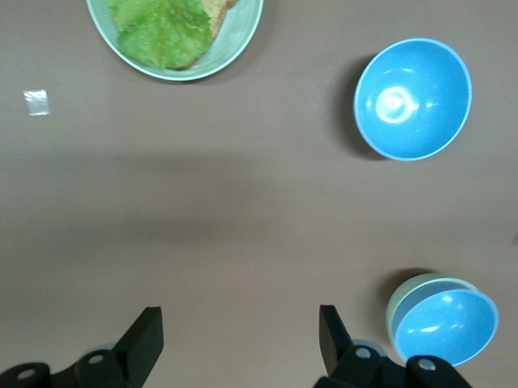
In camera coordinates, the blue bowl seen at (413, 97) has a depth of 39.3 cm.
From the end effector fingertips to the green plate seen at (236, 32) it is 33.3 cm.
To line the gripper up with the blue bowl seen at (413, 97), it needs to move 20.1 cm to the right.
In the wrist view, the vertical jog that puts the tool tip in line with the blue bowl seen at (413, 97) is 16.8 cm up.
